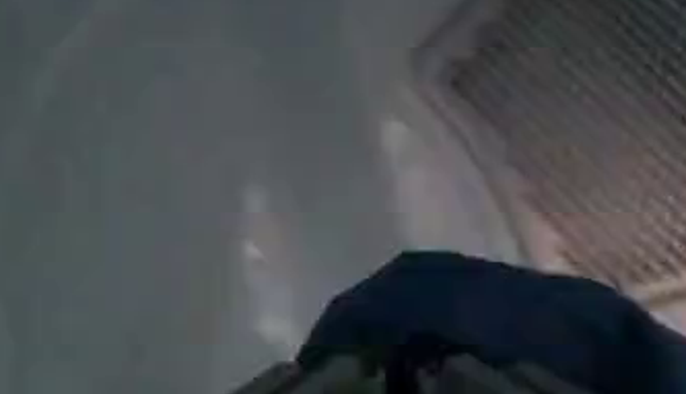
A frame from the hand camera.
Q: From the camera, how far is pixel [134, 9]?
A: Roughly 0.24 m
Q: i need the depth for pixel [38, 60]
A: Roughly 0.24 m
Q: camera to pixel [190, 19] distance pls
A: Roughly 0.24 m
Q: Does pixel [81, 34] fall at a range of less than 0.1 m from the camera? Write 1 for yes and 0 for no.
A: 0
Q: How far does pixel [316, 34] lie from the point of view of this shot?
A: Roughly 0.24 m
